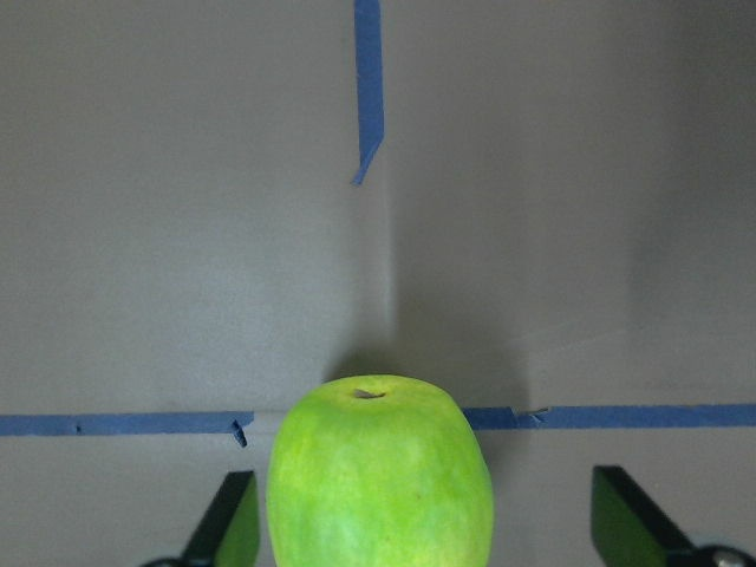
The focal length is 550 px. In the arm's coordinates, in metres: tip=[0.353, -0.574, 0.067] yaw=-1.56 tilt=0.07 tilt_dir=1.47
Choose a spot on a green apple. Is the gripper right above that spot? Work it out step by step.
Green apple: at (379, 478)
Where the gripper would land: (420, 470)
Offset right in the picture: about -0.012 m
Offset up in the picture: about -0.001 m
Picture right, in the arm's axes = (cos(yaw), sin(yaw)) = (cos(-1.56), sin(-1.56)) = (0.011, -1.000)
Picture up, in the arm's axes = (-sin(yaw), cos(yaw)) = (1.000, 0.011)
Move = offset right * picture right + offset up * picture up = -0.012 * (0.011, -1.000) + (-0.001) * (1.000, 0.011) = (-0.001, 0.012) m
New position = tip + move = (0.353, -0.574) + (-0.001, 0.012) = (0.352, -0.562) m
Distance to move = sqrt((-0.001)^2 + 0.012^2) = 0.012 m
Lined up (within 0.02 m)? 0.012 < 0.02, so yes
